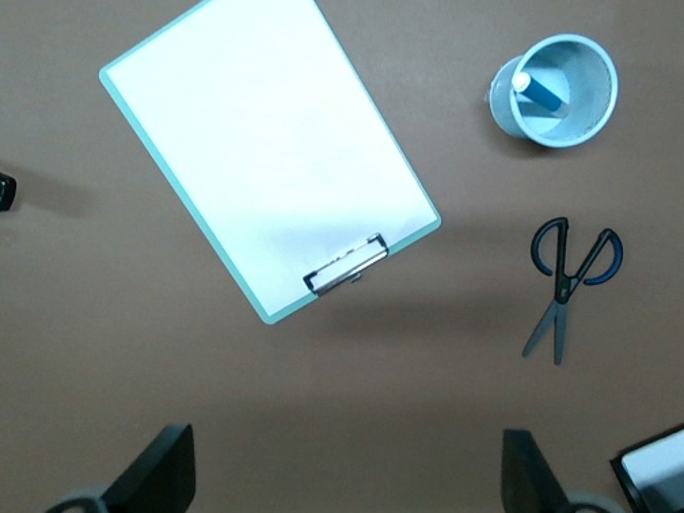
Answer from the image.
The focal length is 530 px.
Left or right: which way must the jaws travel to line up with the clipboard at column 243, row 98?
Pretty sure it's left.
Along the approach axis, how far is the clipboard at column 243, row 98 ahead of the jaws? Measure in millimetres.
384mm forward.
From the tips of the fingers, how far forward along the approach axis is the blue marker at column 524, row 84? Measure in millimetres.
274mm.
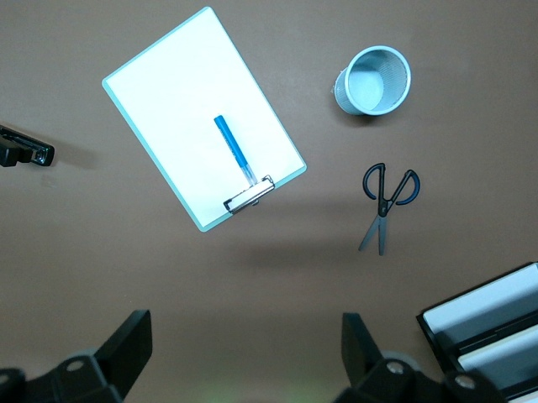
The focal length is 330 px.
Left or right: which way must the jaws travel to line up with the blue marker at column 221, row 123?
Pretty sure it's left.
Along the approach axis, how far is the blue marker at column 221, row 123 ahead of the jaws? Measure in millimetres.
392mm forward.
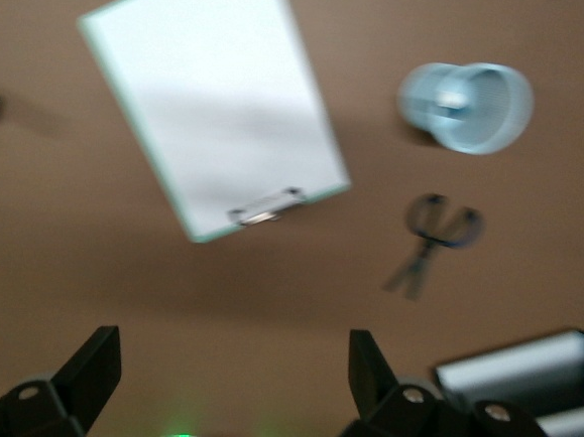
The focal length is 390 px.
Left or right: which way must the jaws travel to line up with the white board at column 199, row 53?
Pretty sure it's left.
Along the approach axis, how far is the white board at column 199, row 53 ahead of the jaws? Measure in millimetres.
321mm forward.
